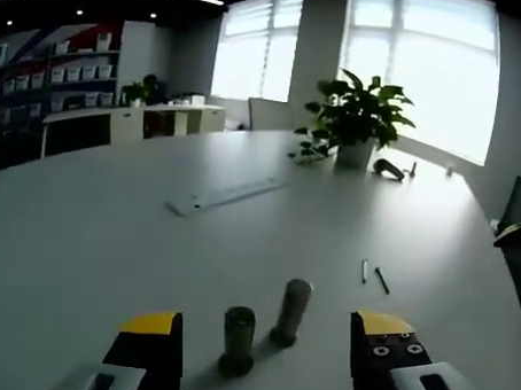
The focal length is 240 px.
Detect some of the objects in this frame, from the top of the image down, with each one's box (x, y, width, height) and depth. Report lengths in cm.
white box: [96, 32, 15, 20], 307.4 cm
white box: [98, 64, 14, 15], 339.3 cm
white box: [81, 65, 15, 15], 316.4 cm
green potted plant: [295, 69, 120, 101], 75.6 cm
green potted plant: [122, 83, 26, 24], 248.6 cm
brown cylinder: [270, 279, 42, 67], 16.4 cm

